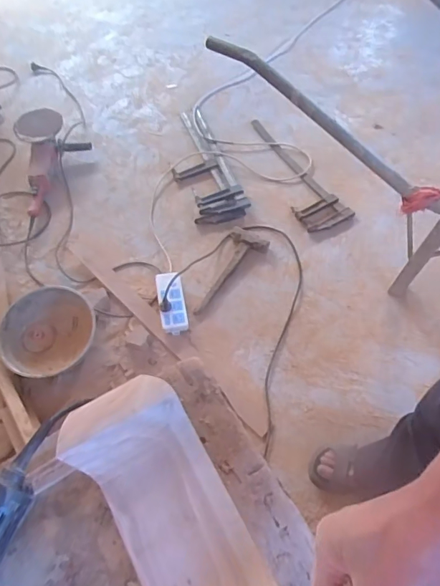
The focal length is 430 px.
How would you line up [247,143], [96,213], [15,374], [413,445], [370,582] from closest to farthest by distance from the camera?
[370,582]
[413,445]
[15,374]
[96,213]
[247,143]

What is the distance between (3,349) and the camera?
3.922 ft

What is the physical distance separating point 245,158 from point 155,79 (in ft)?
1.914

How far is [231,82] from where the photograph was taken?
186.0 centimetres

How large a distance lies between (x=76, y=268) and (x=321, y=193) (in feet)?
2.870

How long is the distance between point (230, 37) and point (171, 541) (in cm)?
207.1

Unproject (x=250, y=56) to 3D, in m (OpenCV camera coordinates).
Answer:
(0.074, -0.579, 1.061)

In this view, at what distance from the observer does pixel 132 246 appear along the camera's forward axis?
1436 millimetres

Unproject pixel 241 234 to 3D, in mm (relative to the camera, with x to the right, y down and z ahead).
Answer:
(71, -191, 1418)

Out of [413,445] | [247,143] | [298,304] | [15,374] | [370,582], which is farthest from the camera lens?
[247,143]

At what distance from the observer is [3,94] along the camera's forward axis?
5.784ft

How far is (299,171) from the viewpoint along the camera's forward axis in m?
1.579

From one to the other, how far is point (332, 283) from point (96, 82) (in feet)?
4.289

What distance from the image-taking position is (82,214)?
4.828ft

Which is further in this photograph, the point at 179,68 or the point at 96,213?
the point at 179,68

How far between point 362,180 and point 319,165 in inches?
6.53

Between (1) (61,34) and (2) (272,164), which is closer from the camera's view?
(2) (272,164)

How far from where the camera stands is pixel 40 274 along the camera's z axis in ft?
4.582

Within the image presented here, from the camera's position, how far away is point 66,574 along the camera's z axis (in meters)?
0.413

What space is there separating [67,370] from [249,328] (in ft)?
1.732

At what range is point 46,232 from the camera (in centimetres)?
146.8

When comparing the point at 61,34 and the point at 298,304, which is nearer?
the point at 298,304

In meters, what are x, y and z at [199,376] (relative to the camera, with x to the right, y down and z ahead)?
(-0.024, 0.096, 0.500)
